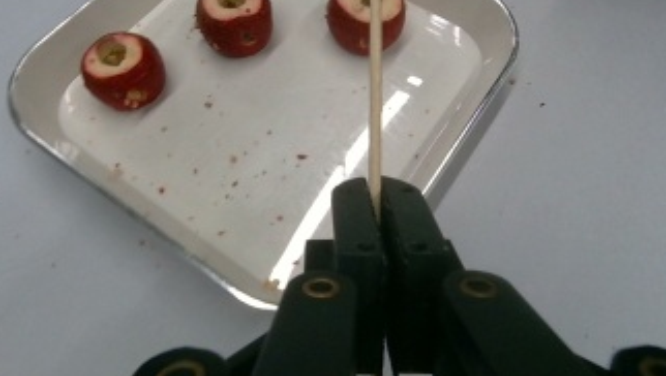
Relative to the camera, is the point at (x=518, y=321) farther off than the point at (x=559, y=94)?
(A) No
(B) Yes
(A) No
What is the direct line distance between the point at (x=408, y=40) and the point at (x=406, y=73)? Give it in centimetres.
1.7 centimetres
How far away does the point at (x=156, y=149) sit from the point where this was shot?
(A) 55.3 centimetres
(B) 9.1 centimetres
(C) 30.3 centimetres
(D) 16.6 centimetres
(D) 16.6 centimetres
